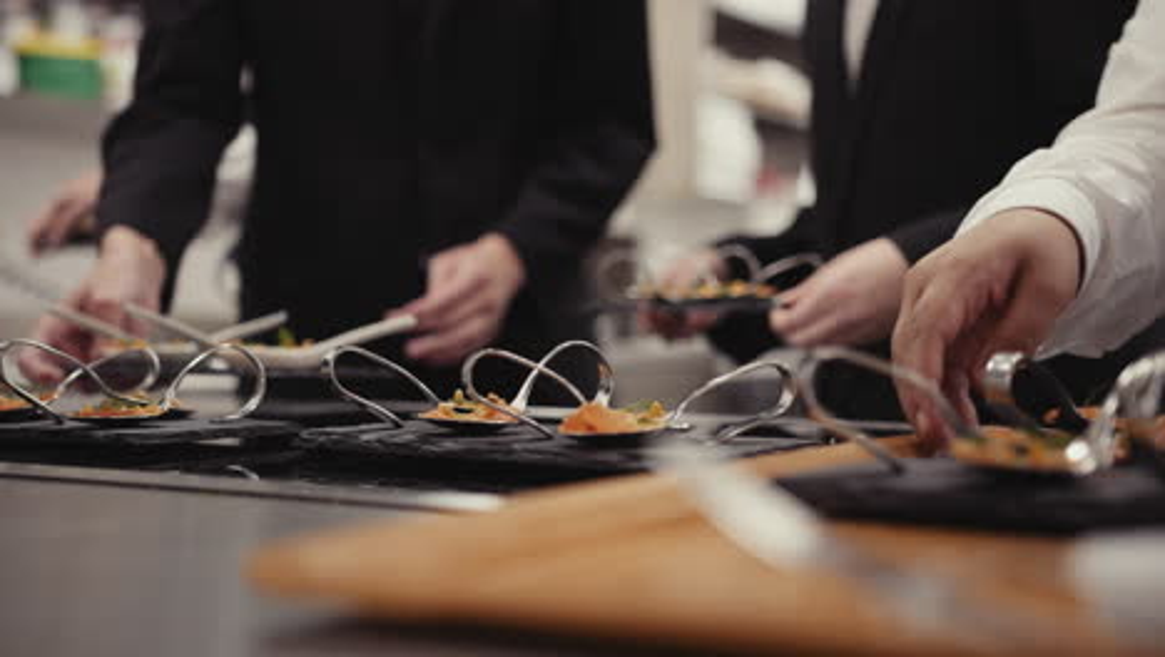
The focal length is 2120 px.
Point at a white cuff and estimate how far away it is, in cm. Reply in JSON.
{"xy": [1046, 202], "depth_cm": 140.2}
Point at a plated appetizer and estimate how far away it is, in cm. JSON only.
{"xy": [1016, 449], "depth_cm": 117.0}
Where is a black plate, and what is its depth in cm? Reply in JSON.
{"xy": [715, 304], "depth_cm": 198.1}
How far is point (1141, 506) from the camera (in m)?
1.094
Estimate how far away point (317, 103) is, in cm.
221.9
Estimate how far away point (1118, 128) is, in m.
1.497
